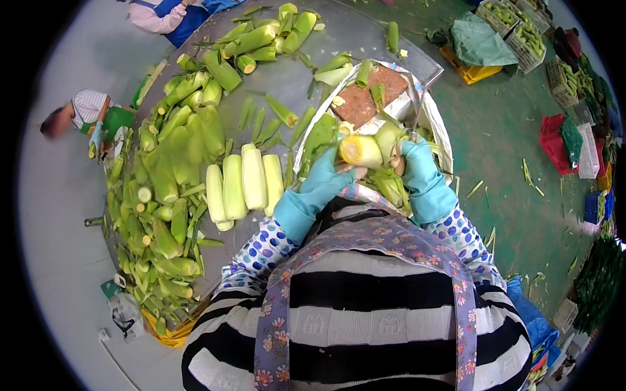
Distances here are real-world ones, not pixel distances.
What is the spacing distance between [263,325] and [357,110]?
0.545m

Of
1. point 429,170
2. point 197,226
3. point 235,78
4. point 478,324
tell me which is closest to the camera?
point 478,324

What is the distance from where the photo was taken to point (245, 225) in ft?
2.143

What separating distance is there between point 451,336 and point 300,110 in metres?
0.649

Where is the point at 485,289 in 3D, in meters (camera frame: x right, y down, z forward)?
(0.252, 0.148, 0.212)

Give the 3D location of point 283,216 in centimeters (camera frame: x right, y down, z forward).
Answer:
(-7.5, 4.0, 36.3)

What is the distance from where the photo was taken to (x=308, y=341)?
13.5 centimetres

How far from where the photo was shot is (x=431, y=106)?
513 millimetres

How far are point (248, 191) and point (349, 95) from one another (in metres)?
0.392

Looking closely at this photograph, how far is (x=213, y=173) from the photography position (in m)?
0.561

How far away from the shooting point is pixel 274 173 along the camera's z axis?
562 mm

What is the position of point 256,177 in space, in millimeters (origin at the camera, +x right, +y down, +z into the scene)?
(-177, -47, 506)

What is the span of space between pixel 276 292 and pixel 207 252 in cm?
68.1

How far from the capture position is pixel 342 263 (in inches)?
7.35

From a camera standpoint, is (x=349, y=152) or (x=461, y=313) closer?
(x=461, y=313)

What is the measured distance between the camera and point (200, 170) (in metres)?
0.678

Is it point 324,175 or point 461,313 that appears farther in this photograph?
point 324,175

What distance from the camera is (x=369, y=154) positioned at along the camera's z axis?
0.330 m

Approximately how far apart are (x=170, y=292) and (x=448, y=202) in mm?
1218

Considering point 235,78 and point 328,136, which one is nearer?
point 328,136

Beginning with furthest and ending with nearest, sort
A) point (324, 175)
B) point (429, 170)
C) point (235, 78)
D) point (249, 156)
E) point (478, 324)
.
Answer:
point (235, 78) > point (249, 156) > point (324, 175) > point (429, 170) > point (478, 324)

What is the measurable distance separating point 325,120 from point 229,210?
36.1 centimetres

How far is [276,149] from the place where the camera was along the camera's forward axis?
2.024 feet
